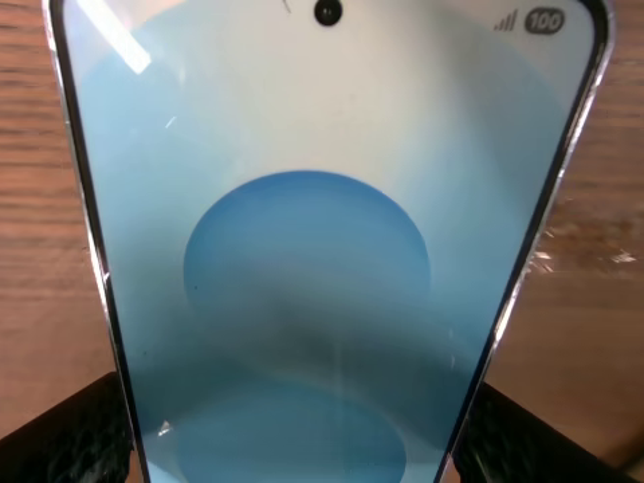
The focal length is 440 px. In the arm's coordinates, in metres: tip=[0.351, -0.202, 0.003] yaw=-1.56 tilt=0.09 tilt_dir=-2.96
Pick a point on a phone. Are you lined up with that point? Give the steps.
Phone: pixel (325, 141)
Going straight down, the gripper lands at: (293, 396)
Gap right in the picture ≈ 0.005 m
Gap up in the picture ≈ 0.059 m
Picture right, in the arm's axes = (cos(yaw), sin(yaw)) = (cos(-1.56), sin(-1.56)) = (0.011, -1.000)
Picture up, in the arm's axes = (-sin(yaw), cos(yaw)) = (1.000, 0.011)
Move = gap right × picture right + gap up × picture up = 0.005 × (0.011, -1.000) + 0.059 × (1.000, 0.011) = (0.059, -0.004) m
Target = tip + move = (0.351, -0.202) + (0.059, -0.004) = (0.410, -0.206) m
Length of the move = √(0.059² + (-0.004)²) = 0.059 m
Lined up (within 0.02 m)? 0.059 ≥ 0.02, so no
